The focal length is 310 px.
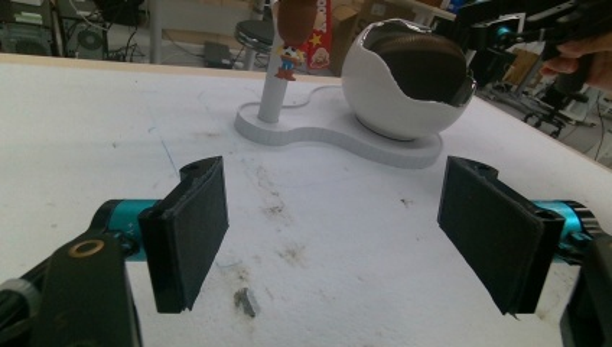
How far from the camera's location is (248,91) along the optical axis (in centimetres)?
37.2

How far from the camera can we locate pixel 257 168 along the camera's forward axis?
25.0cm

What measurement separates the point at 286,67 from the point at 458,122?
404mm

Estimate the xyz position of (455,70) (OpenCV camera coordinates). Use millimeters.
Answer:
(148, -100, 305)

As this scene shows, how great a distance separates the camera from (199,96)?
325mm

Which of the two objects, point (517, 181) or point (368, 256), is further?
point (517, 181)

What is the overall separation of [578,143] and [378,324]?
4.065 metres

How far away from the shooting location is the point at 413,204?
0.272 meters

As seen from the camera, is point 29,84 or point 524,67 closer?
point 29,84

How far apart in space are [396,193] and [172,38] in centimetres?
245.4

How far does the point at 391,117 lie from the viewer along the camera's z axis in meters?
0.304

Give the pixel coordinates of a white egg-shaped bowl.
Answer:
(404,80)

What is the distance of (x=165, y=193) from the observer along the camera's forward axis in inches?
7.88

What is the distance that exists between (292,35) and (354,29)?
2.587 metres

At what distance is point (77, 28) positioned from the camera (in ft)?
4.115

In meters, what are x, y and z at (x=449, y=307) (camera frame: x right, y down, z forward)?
(0.089, 0.082, 0.190)

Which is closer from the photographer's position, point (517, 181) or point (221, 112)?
point (221, 112)

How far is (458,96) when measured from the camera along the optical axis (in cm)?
30.9
